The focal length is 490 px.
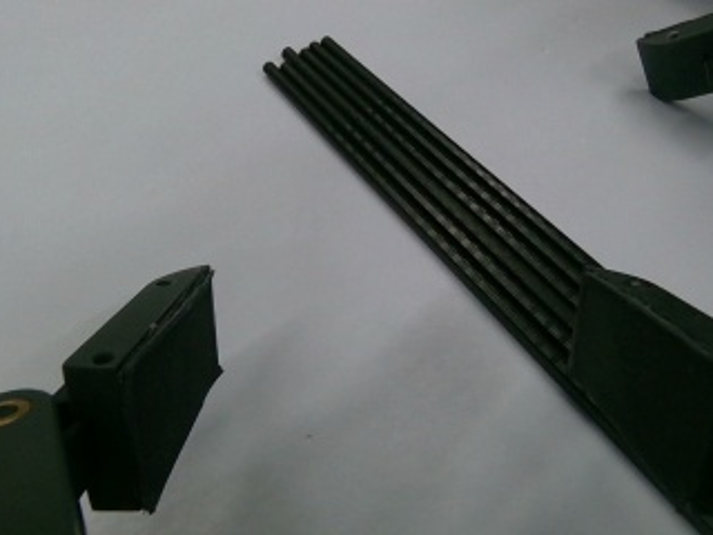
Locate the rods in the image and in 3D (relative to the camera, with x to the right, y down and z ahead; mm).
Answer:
(437, 195), at (23, -21, 139)

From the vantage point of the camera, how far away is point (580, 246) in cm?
13.4

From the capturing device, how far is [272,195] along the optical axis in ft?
0.460

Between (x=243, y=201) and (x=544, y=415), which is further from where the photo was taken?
(x=243, y=201)

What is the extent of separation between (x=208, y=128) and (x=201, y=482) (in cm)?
10.2

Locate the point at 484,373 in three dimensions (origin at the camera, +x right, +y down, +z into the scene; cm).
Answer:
(3.2, 2.6, 12.0)

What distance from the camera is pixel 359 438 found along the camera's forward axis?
0.364 feet

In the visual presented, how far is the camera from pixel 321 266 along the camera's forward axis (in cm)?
13.1

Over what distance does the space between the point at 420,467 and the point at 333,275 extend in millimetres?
52

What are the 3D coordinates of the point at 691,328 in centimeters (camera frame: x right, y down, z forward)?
(4.7, 0.9, 6.7)

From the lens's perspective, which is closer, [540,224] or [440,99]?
[540,224]

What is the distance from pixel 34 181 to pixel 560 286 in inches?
5.92

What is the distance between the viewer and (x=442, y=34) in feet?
0.585

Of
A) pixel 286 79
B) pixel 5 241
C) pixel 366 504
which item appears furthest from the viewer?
pixel 286 79

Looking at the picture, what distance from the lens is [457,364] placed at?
0.120m

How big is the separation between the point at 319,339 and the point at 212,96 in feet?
0.295

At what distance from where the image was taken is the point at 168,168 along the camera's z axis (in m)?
0.142

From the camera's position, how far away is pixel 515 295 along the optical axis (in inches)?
4.98
